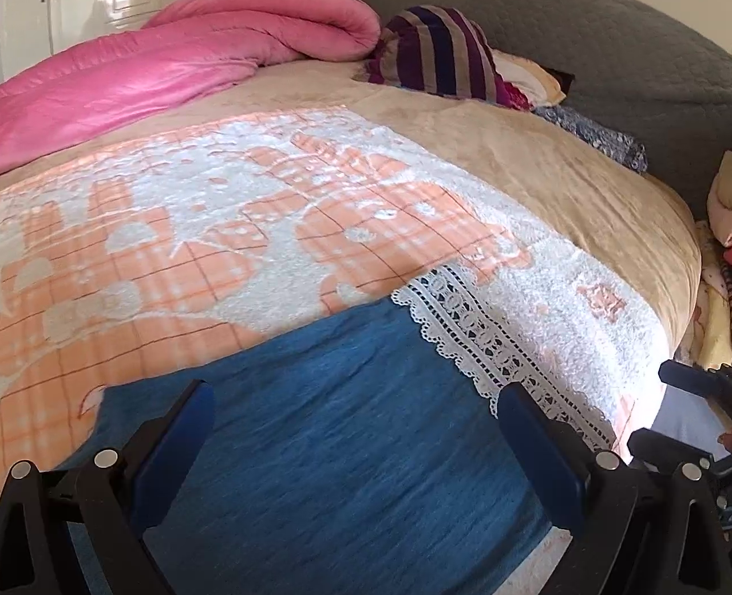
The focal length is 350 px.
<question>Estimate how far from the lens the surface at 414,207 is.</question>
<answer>38.6 centimeters</answer>
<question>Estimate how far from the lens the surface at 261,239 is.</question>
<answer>32.6 centimeters</answer>
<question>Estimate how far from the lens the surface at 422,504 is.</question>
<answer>17.6 centimeters</answer>
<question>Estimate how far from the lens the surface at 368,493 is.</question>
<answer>17.8 centimeters</answer>
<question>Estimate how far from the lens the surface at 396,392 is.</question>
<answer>22.3 centimeters</answer>
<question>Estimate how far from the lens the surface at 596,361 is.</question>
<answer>26.5 centimeters</answer>
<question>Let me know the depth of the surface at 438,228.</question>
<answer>36.8 centimeters</answer>
